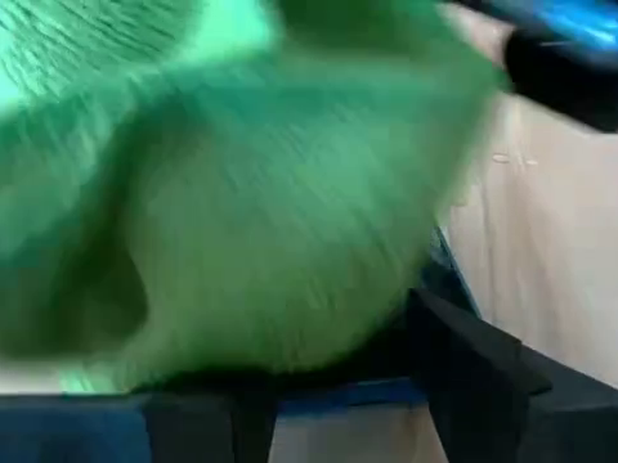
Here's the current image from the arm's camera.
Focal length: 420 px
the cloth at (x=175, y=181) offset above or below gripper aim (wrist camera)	4.2 centimeters up.
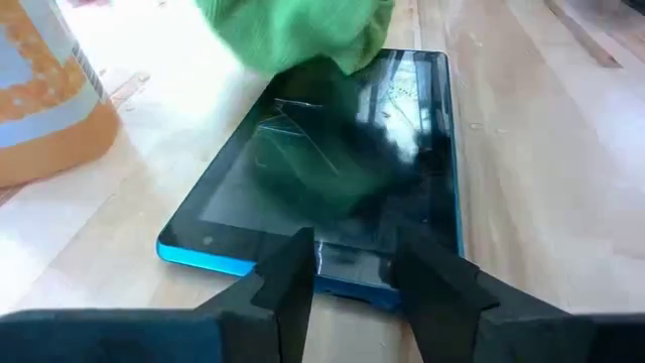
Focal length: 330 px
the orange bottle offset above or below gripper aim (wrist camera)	3.2 centimeters up.
